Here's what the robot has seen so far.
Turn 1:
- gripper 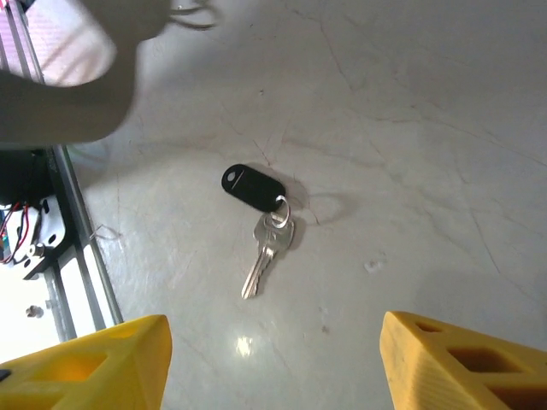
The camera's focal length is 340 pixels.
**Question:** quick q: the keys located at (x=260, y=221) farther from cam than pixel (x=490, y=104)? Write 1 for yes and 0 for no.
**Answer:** 1

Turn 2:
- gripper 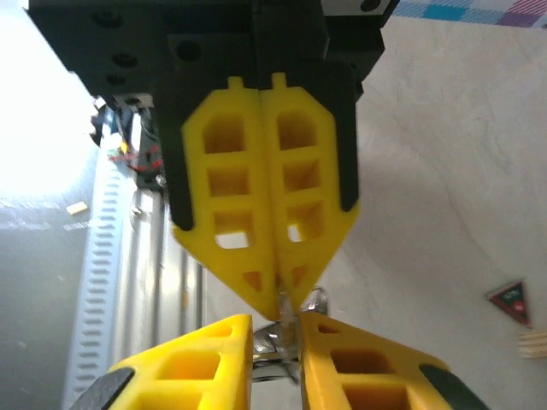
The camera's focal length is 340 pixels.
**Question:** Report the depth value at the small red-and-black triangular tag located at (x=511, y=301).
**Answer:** ~438mm.

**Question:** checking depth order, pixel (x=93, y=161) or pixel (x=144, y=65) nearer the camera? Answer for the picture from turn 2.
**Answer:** Pixel (x=144, y=65).

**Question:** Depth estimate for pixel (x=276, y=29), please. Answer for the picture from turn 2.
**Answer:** ~83mm.

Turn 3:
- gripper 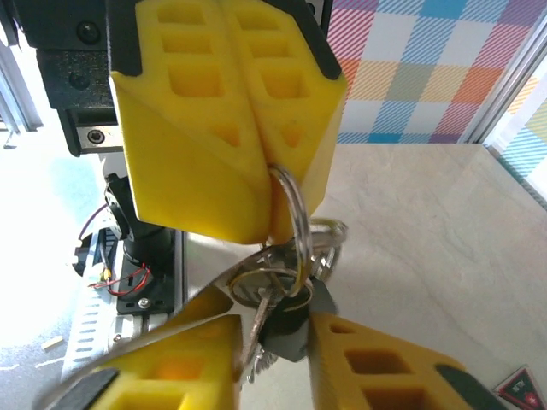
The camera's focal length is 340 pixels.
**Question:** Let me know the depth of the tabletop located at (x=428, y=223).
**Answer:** ~603mm.

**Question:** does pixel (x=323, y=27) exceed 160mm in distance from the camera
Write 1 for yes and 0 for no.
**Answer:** 0

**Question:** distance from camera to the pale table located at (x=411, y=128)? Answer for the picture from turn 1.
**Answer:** ~180mm.

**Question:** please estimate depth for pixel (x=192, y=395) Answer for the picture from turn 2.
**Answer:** ~59mm.

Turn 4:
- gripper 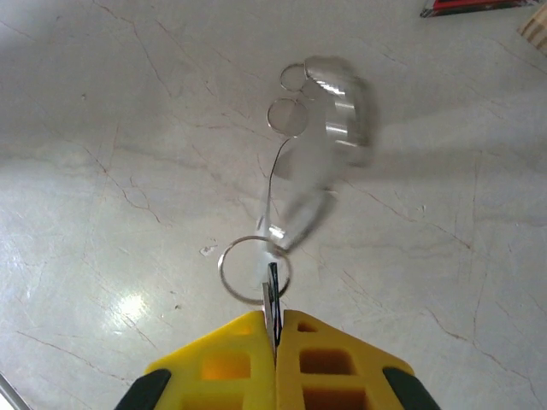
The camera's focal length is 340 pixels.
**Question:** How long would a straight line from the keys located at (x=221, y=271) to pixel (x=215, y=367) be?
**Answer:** ~145mm.

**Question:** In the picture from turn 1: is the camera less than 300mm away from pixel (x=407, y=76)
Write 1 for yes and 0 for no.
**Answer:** 1

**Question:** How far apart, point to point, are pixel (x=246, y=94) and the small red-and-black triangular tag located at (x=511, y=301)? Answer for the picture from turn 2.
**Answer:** ~505mm.

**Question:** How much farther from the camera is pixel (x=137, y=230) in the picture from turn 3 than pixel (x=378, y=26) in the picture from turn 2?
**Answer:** 267mm.

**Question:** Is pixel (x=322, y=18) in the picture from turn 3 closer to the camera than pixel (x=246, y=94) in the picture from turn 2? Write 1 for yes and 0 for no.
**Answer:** 0

